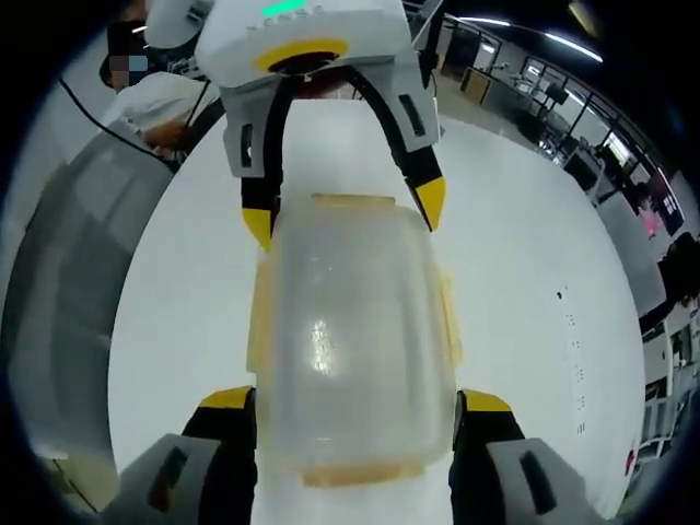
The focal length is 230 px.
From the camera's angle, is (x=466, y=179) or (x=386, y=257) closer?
(x=386, y=257)

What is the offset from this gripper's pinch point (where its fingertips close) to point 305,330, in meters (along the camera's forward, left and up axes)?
(0.021, 0.042, 0.021)

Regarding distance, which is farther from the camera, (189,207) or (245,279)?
(189,207)

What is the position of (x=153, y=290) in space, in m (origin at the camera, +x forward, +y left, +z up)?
(0.185, 0.218, -0.012)

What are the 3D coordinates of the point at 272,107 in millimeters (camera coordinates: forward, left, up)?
(93, 42, 92)

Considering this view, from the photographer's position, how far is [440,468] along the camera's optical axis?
13.3 centimetres

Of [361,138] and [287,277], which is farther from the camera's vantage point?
[361,138]

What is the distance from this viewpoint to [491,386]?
177mm

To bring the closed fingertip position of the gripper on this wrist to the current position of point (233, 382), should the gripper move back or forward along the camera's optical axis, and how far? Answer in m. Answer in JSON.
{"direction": "forward", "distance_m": 0.033}

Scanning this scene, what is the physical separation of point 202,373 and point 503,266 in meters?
0.35

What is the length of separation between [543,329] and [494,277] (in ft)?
0.33

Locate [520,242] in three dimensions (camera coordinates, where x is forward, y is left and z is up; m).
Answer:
(0.269, -0.247, 0.054)

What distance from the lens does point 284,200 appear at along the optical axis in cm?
25.3

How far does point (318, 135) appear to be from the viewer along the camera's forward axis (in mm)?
330

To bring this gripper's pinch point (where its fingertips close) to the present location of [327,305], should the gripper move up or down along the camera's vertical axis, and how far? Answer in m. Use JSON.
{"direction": "up", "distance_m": 0.037}

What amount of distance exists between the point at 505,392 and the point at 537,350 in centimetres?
7.4

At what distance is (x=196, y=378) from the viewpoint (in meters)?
0.16

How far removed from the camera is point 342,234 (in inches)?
6.76

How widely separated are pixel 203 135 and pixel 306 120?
1.449 feet

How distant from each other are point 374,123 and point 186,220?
371 mm

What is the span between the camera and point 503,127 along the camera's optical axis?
2.62m

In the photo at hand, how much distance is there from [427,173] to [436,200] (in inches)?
0.86

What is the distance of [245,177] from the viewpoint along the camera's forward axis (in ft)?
0.40

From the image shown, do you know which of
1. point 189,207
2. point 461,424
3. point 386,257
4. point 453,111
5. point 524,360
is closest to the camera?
point 461,424

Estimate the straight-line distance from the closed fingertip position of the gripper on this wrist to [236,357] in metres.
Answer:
0.12

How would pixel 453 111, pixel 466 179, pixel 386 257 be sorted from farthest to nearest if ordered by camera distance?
pixel 453 111 > pixel 466 179 > pixel 386 257

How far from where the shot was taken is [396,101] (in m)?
0.09
